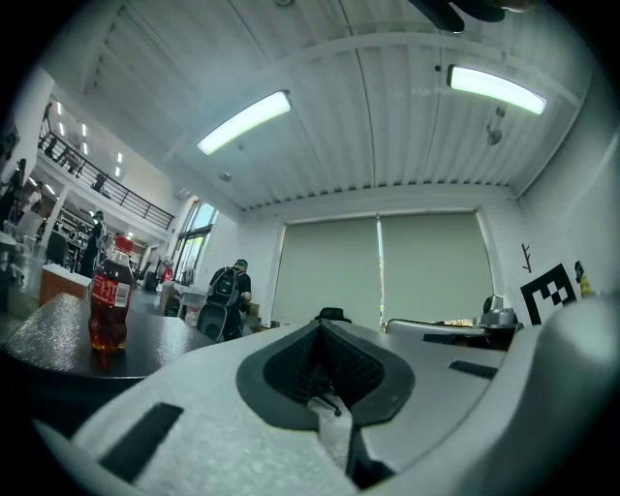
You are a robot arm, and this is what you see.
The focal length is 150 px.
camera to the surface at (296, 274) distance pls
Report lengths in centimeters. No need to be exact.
About 230 centimeters.
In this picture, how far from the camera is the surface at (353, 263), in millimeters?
It's 2058 millimeters away.
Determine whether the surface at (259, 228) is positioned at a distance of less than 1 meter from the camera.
No.
